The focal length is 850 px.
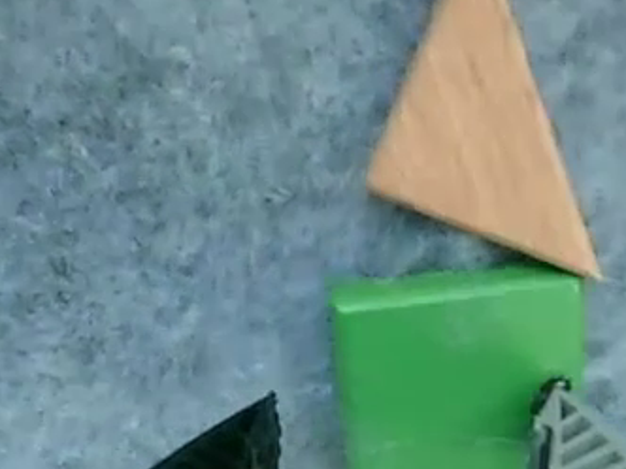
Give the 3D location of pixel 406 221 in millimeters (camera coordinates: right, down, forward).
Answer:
(13, -2, 119)

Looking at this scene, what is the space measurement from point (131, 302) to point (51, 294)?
1.2 cm

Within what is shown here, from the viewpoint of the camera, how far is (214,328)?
0.13 metres

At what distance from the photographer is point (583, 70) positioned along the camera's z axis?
112 millimetres

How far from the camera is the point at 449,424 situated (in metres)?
0.12

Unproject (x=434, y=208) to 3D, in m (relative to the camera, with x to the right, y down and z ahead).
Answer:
(0.016, -0.003, 0.110)

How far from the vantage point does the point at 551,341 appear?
116 mm

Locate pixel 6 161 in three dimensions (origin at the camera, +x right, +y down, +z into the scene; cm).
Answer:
(-4.2, -1.0, 11.8)

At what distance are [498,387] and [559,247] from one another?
22 millimetres

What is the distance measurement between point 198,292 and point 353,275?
2.3cm

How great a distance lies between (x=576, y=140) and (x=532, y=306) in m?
0.02

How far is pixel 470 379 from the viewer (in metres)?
0.12

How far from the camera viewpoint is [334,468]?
0.437ft

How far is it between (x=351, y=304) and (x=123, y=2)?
4.9cm

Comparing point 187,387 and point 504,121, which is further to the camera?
point 187,387

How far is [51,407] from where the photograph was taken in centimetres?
13.1

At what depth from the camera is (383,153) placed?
0.11 meters

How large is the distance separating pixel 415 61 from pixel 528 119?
0.051 ft

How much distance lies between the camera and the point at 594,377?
127 mm
